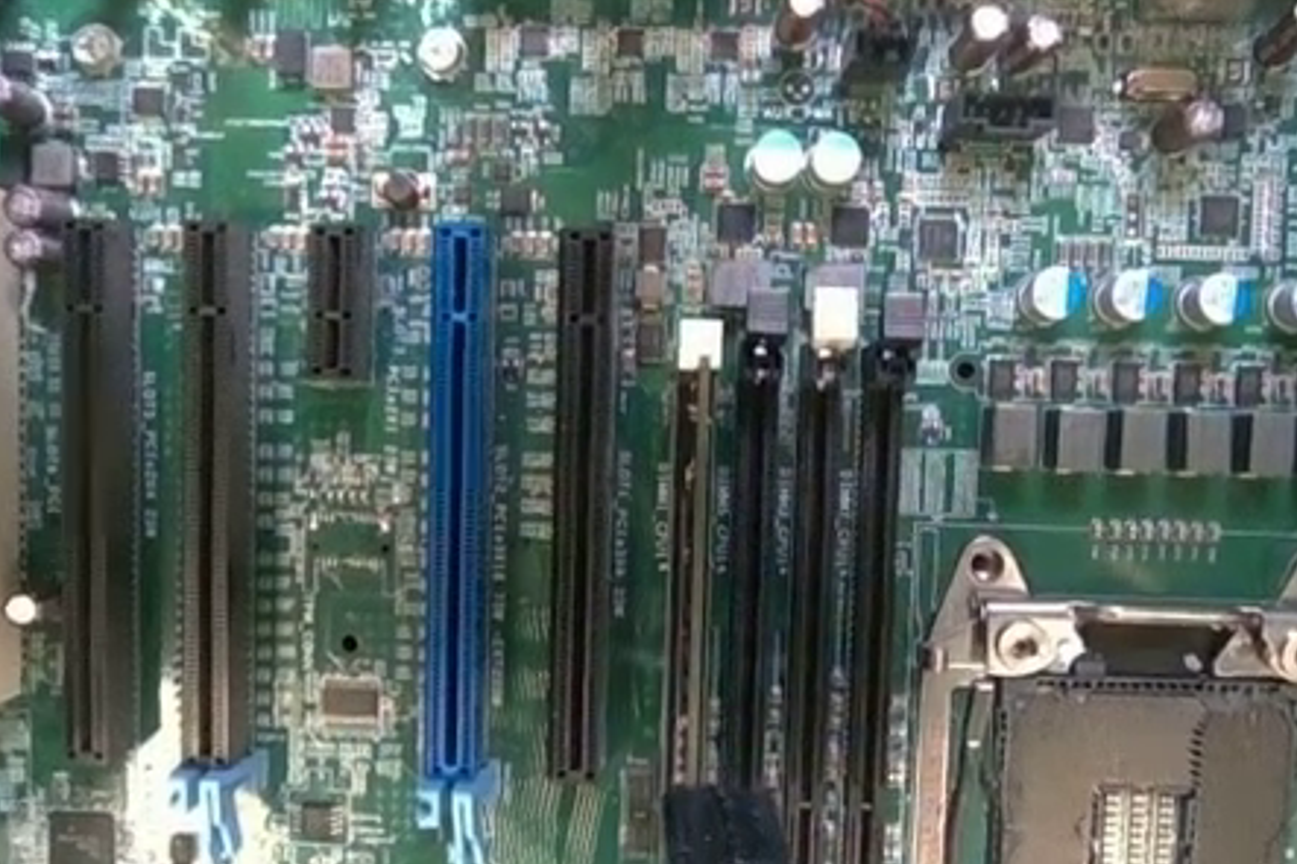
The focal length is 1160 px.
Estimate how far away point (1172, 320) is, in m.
0.188
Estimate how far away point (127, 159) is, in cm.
19.0
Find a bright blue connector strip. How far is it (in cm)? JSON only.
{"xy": [458, 508], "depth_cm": 18.7}
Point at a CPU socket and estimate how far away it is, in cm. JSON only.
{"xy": [1140, 801], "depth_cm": 19.2}
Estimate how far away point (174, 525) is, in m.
0.193
